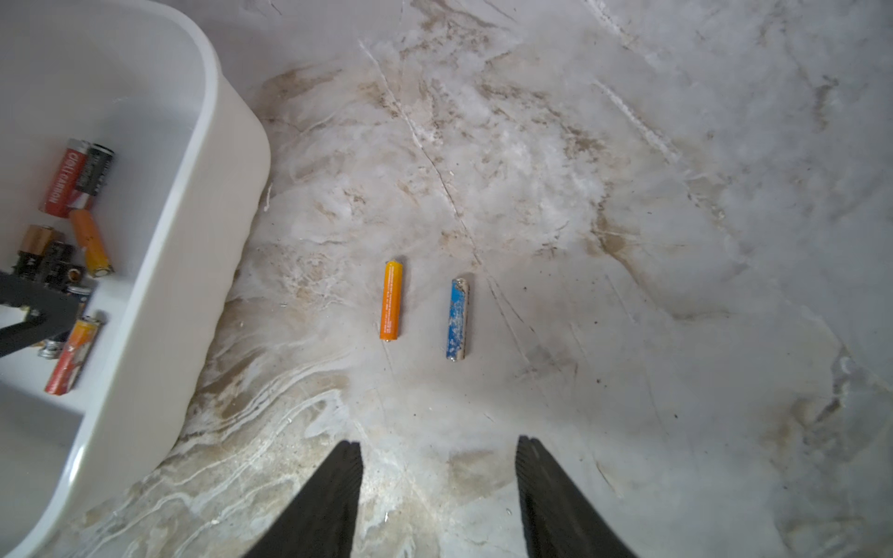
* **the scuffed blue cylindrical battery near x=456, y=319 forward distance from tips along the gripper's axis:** 8.5 cm.
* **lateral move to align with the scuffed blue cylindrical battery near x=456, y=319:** 0.8 cm to the right.
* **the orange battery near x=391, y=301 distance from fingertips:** 9.7 cm.
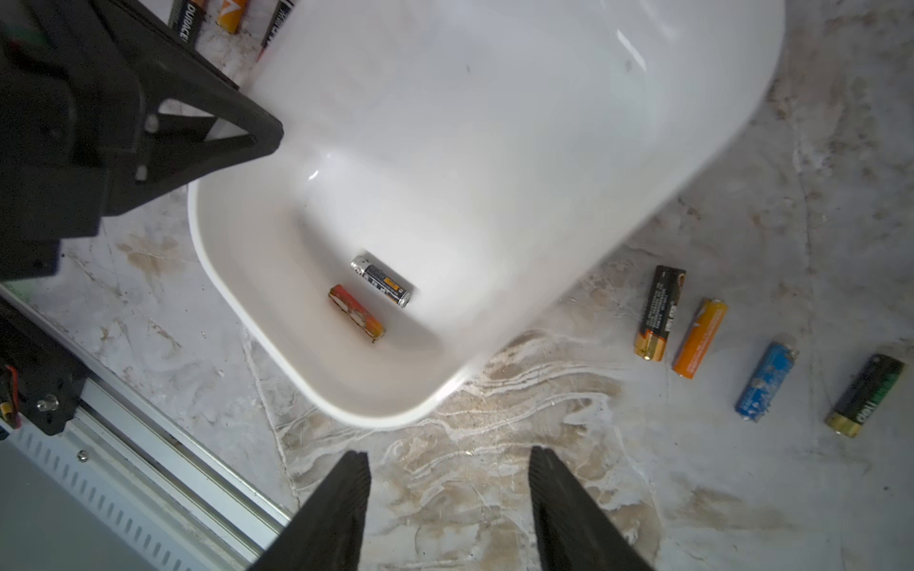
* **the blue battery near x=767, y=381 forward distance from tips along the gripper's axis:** 7.1 cm.
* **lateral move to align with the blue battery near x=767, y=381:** 16.9 cm to the right.
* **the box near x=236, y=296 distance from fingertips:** 13.2 cm.
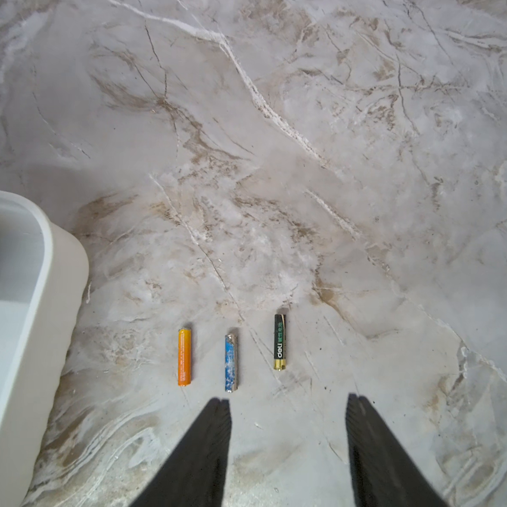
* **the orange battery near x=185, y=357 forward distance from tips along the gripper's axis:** 11.7 cm.
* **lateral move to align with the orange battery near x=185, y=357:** 9.0 cm to the left.
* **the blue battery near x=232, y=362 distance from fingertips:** 16.2 cm.
